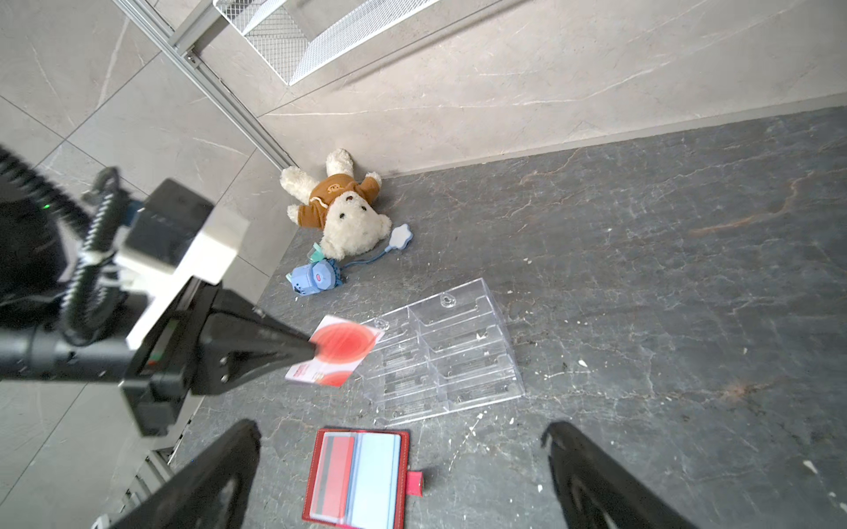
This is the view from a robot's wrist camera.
So if I just push forward from here, do I pass within 40 millimetres of the red circle at (345, 342)? Return a boolean. Answer: false
the depth at the red circle at (345, 342) in millimeters? Roughly is fine. Answer: 245 millimetres
